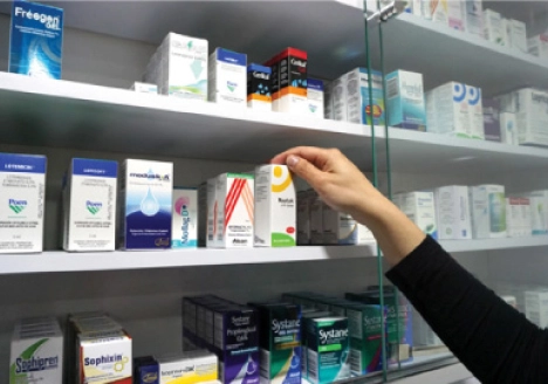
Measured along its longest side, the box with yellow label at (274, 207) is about 9.7 cm.
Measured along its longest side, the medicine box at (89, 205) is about 9.3 cm.
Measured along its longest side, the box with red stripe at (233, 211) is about 8.6 cm.
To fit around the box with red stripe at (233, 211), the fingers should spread 4.5 cm.
